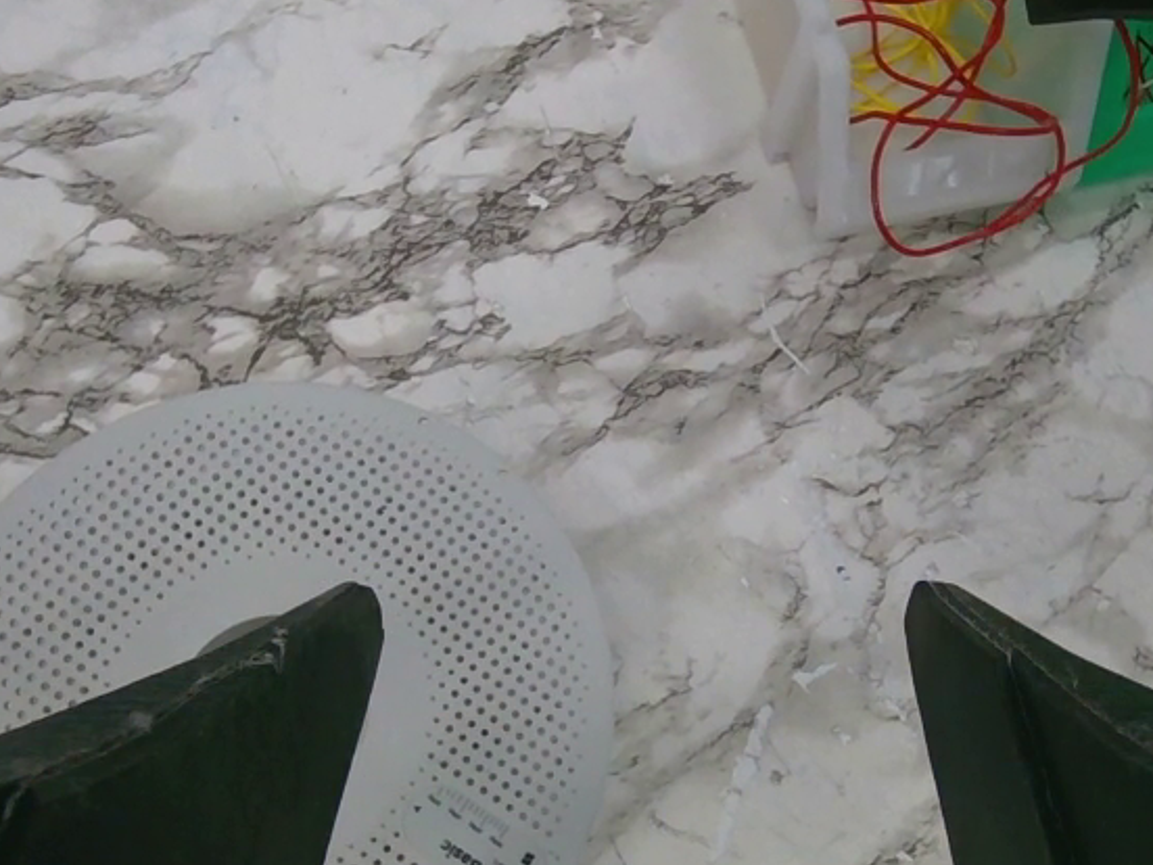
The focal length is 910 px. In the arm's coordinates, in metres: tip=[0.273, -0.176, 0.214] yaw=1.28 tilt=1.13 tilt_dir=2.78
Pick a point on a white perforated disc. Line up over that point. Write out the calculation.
White perforated disc: pixel (255, 494)
Spot straight below the gripper: (600, 659)
Offset right in the image ≈ -0.104 m
Offset up in the image ≈ 0.049 m
Image right, in the arm's axes = (cos(yaw), sin(yaw)) = (cos(1.28), sin(1.28)) = (0.287, 0.958)
Image up, in the arm's axes = (-sin(yaw), cos(yaw)) = (-0.958, 0.287)
Move = offset right * image right + offset up * image up = -0.104 * (0.287, 0.958) + 0.049 * (-0.958, 0.287) = (-0.077, -0.086) m
Goal = tip + move = (0.273, -0.176) + (-0.077, -0.086) = (0.196, -0.262) m
Length of the move = sqrt((-0.077)^2 + (-0.086)^2) = 0.115 m
Lined up before moving (within 0.02 m)? 0.115 >= 0.02, so no
